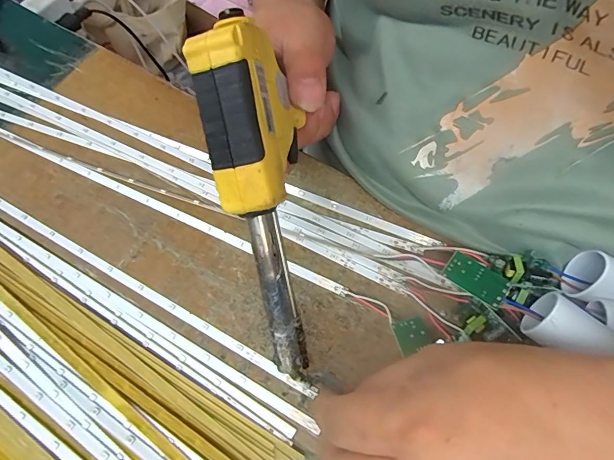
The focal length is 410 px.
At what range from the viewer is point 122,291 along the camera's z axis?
0.260 meters

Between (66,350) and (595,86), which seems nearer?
(595,86)

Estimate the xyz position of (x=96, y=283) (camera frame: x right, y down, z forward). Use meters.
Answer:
(-0.134, 0.034, 0.261)

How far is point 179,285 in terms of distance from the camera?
0.865 ft

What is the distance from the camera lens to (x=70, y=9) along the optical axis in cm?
47.5

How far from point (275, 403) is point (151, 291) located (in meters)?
0.104

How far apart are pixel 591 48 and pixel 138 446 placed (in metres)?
0.294

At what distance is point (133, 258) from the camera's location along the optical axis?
27.0 centimetres

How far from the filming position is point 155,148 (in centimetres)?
29.8

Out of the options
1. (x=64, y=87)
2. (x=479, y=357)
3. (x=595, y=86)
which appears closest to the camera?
(x=479, y=357)

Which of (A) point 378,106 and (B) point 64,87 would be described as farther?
(B) point 64,87

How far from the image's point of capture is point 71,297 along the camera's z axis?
9.99 inches

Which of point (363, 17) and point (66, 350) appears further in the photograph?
point (363, 17)

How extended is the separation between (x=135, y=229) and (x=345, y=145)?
0.156 m

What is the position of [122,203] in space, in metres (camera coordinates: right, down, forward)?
(-0.129, -0.019, 0.287)

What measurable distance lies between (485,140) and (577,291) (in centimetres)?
10.6

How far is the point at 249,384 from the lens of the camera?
0.237 meters

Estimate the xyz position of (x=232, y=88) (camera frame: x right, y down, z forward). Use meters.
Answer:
(-0.032, -0.061, 0.177)

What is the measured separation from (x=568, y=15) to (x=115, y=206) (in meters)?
0.284

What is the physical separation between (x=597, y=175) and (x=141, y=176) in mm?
280

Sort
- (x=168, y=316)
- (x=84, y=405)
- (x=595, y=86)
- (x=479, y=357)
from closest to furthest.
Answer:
(x=479, y=357)
(x=595, y=86)
(x=84, y=405)
(x=168, y=316)

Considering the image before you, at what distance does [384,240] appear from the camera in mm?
270

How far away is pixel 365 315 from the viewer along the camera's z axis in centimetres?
25.6
